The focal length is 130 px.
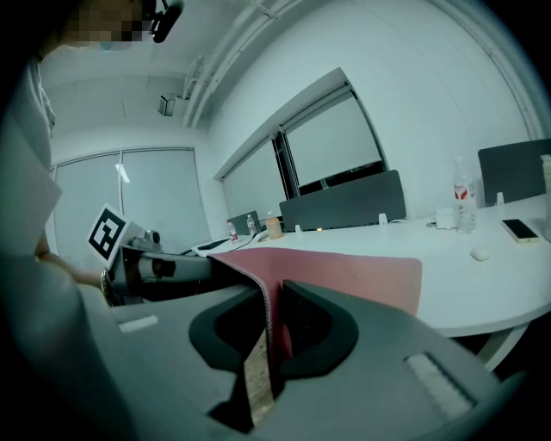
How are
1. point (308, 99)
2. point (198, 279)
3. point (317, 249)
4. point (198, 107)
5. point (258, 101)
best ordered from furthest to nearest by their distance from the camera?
point (198, 107) > point (258, 101) > point (308, 99) > point (317, 249) > point (198, 279)

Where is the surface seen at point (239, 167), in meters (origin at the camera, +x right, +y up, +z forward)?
(-0.498, 0.658, 1.609)

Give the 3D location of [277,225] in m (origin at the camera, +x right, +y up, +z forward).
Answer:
(0.000, -0.053, 0.908)

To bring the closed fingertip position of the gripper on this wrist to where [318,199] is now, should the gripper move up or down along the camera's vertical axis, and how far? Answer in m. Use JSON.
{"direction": "up", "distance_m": 0.162}

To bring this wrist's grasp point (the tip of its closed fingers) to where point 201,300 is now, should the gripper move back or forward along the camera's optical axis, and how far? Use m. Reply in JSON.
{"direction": "back", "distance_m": 0.048}

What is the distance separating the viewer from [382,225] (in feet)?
1.72

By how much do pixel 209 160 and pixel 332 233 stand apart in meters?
2.14

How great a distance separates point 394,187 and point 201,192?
2.14 metres

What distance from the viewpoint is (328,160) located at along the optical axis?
35.48 inches

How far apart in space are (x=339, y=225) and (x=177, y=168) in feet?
7.09

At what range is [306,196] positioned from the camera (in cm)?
81.3

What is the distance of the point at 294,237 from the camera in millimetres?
814

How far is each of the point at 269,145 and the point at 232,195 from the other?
98.3 centimetres

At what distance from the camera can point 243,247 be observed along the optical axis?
875 millimetres

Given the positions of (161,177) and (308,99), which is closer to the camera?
(308,99)

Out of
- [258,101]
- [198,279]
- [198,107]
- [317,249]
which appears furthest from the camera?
[198,107]

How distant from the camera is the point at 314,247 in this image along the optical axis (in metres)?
0.54

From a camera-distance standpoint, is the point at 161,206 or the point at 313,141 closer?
the point at 313,141

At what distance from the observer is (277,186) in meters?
1.24

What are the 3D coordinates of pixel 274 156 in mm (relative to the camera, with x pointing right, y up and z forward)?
(-34, 595, 1192)

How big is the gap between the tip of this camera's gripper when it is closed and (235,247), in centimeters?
90.8

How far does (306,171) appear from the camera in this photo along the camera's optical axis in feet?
3.42

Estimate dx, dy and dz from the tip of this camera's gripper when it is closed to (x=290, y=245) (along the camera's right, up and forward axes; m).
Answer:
(0.075, -0.092, 0.569)

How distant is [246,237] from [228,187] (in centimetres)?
102.6

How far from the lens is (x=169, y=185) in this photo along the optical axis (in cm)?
147.9

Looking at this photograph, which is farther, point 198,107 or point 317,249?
point 198,107

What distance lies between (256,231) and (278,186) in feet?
1.60
